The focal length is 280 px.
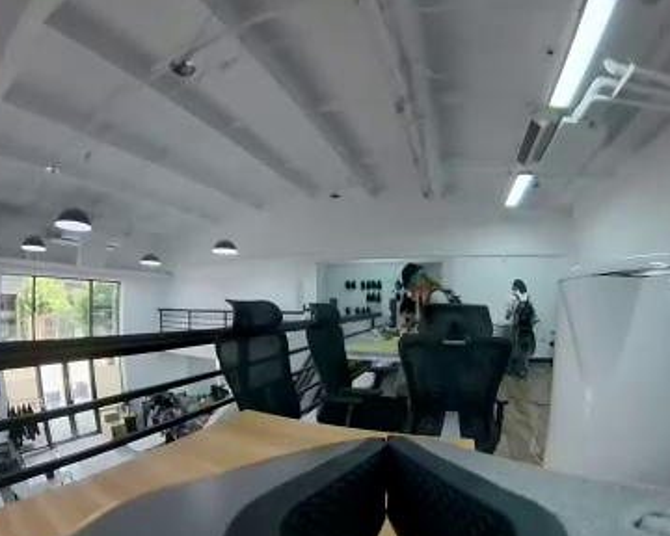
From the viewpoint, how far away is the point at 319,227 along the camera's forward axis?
20.426 ft

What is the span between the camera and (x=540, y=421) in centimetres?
203.4

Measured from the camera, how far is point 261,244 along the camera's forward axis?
658.6cm

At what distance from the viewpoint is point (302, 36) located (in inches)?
93.49

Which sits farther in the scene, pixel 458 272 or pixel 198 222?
pixel 198 222

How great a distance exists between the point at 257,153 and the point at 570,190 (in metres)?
5.45

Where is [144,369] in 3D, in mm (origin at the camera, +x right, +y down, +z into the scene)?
(-4796, 2377, 6252)

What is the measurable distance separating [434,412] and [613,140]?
3.90 m

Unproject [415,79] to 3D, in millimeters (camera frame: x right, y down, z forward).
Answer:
(763, -1975, 2569)

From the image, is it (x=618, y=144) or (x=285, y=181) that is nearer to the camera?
(x=618, y=144)

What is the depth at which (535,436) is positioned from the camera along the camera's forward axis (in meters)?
1.77

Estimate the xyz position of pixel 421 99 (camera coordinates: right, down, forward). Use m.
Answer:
(0.905, -1.918, 2.845)

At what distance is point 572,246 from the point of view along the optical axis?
437.0cm

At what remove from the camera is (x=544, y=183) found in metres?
3.89

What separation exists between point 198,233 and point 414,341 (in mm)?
6689

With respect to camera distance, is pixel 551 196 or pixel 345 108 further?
pixel 551 196

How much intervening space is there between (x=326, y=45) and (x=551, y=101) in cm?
215.3

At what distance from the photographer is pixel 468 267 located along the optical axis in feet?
16.85

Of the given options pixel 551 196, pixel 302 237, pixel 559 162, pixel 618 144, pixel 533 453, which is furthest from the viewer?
pixel 302 237

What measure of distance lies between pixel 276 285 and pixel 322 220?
1741mm

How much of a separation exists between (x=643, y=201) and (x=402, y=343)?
12.614 ft

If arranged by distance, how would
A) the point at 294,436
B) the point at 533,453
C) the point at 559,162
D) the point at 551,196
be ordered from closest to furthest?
the point at 294,436 → the point at 533,453 → the point at 559,162 → the point at 551,196

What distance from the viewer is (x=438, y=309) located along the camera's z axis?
1.15 meters
